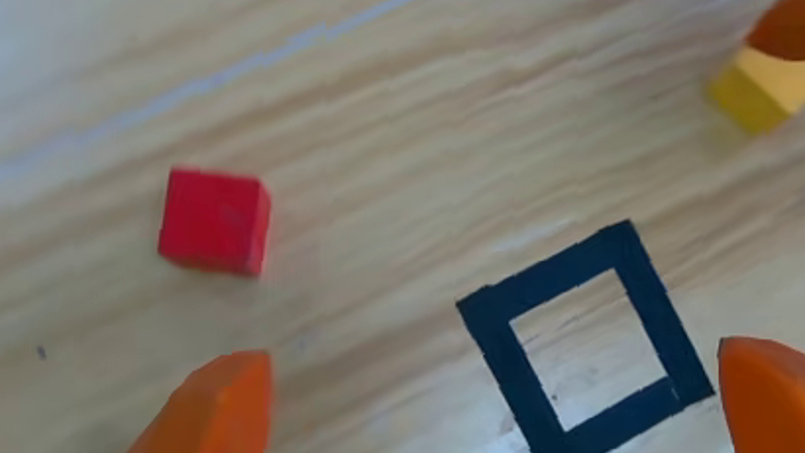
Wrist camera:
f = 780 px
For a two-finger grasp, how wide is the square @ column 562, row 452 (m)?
It's about 0.101 m across.
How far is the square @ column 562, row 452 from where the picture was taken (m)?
Estimated at 0.390 m.
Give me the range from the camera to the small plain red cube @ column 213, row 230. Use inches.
I'd estimate 13.3 in.
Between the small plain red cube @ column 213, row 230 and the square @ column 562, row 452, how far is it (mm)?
Close to 199 mm.
